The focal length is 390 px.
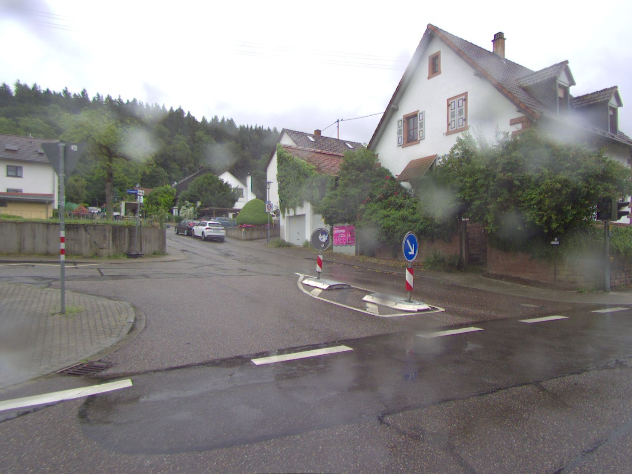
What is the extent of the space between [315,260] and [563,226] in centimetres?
847

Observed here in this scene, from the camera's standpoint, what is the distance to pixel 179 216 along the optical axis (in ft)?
184

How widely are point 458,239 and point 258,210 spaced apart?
2089cm

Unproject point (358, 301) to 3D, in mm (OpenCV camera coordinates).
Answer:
(955, 1429, 8917)

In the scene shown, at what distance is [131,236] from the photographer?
17.3m

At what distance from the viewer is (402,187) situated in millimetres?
20202

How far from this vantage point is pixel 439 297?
883cm

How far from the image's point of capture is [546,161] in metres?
13.0

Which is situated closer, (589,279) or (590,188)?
(590,188)

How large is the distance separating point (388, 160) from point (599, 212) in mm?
10655

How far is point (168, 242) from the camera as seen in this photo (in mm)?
23895

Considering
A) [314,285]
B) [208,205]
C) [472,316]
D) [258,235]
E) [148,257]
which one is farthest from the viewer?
[208,205]

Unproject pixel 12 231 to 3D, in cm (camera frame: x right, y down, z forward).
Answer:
(-1126, -19, 1397)

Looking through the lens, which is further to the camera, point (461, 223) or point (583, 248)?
point (461, 223)

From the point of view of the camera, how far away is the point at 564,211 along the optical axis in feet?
40.2

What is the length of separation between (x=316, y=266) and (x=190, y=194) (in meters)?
43.6

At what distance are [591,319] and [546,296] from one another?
12.0ft

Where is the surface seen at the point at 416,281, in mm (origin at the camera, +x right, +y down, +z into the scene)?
(2262, 982, 8921)

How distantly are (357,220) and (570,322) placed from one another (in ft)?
32.1

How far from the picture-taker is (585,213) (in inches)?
510

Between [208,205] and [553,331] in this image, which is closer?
[553,331]

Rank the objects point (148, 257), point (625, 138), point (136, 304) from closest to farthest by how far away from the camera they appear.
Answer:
point (136, 304) < point (148, 257) < point (625, 138)

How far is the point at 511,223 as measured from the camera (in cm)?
1437
